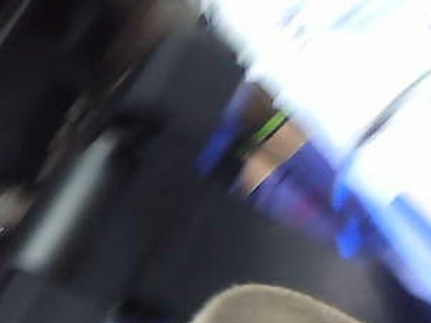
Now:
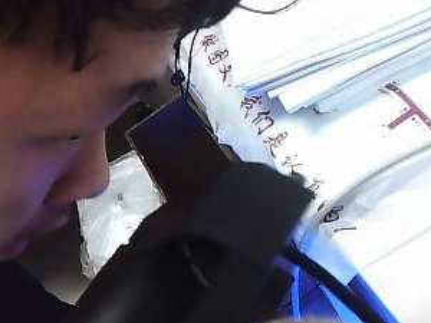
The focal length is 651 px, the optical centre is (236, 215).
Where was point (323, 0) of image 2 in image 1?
out of view
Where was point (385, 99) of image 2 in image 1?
out of view
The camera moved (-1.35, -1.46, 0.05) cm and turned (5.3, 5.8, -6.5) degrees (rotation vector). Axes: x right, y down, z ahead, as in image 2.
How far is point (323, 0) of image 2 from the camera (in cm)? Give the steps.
Same point in image 1: out of view, so can't triangulate
Depth ≈ 67.5 cm
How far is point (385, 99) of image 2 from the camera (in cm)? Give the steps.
Same point in image 1: out of view, so can't triangulate
Depth ≈ 63.4 cm
